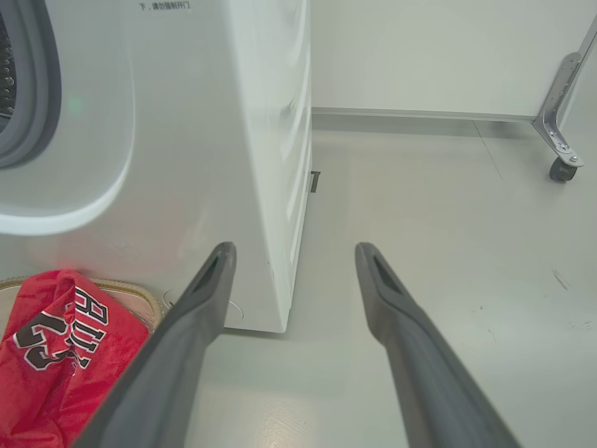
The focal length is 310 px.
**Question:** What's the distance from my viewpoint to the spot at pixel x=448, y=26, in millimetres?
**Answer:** That's 644 mm.

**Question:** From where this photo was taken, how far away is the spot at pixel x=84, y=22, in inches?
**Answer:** Approximately 6.8 in.

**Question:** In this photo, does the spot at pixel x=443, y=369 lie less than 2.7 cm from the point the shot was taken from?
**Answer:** no

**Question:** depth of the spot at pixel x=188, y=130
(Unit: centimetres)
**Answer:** Roughly 20.3 cm.

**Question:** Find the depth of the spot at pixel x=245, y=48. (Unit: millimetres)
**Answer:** Close to 177 mm.

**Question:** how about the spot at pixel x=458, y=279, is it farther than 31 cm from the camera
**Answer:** yes

